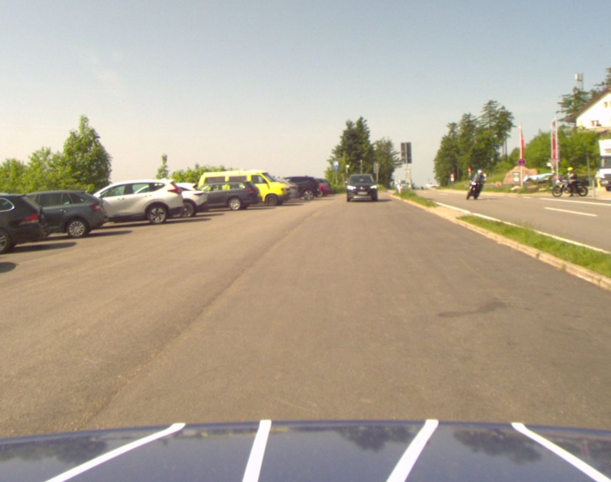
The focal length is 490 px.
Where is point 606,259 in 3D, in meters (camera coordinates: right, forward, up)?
(5.08, 8.98, -0.26)

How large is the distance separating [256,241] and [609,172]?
32.3m

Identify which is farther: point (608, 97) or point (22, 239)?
point (608, 97)

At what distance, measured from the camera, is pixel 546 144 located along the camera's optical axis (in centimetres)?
6485

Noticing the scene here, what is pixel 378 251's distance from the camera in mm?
10592

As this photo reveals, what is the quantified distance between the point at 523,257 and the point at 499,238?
5.90 ft

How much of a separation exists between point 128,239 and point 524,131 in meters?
40.4

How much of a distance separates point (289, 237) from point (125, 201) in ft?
23.7

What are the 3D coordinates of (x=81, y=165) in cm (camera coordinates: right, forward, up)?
(-1094, 2273, 366)

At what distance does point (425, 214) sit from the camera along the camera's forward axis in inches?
754

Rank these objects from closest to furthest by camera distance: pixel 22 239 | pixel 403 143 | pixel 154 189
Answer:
pixel 22 239, pixel 154 189, pixel 403 143

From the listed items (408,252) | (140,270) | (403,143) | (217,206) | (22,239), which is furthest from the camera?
(403,143)

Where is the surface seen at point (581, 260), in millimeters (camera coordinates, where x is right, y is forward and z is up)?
(4139, 7971, -243)

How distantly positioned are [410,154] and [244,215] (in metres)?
12.9

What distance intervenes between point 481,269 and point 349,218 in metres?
9.51

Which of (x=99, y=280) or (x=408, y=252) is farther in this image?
(x=408, y=252)

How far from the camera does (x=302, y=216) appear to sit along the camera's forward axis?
19.6m

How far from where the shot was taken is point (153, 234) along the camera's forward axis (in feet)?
48.8

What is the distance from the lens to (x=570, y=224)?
14.8m

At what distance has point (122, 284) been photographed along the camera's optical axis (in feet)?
26.1

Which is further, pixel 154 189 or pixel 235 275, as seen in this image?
pixel 154 189

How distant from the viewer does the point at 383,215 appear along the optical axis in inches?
740

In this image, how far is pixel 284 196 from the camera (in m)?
25.7
